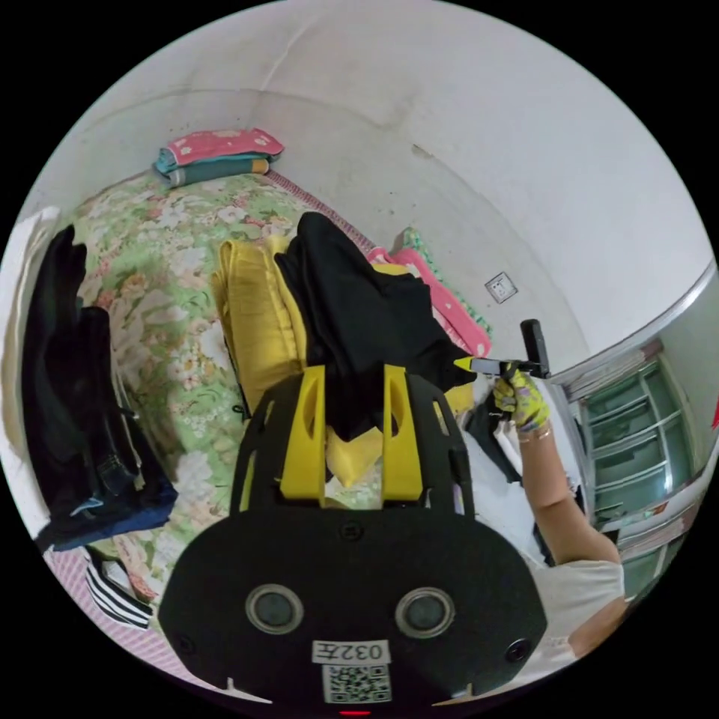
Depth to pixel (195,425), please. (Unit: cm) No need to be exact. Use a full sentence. The distance from the camera to pixel (195,425) is 33cm.
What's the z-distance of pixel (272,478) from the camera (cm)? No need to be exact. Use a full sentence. Along the camera's viewing axis, pixel (272,478) is 6cm out.
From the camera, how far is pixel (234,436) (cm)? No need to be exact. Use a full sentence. The range from the camera to pixel (234,436) is 36cm.
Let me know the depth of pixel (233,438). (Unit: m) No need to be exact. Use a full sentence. The distance from the camera to pixel (233,438) is 0.35m.
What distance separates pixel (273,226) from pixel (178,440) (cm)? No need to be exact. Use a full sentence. The Euclidean distance from pixel (273,226) to pixel (178,440) measures 76cm.
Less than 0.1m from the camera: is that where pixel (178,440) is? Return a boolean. False
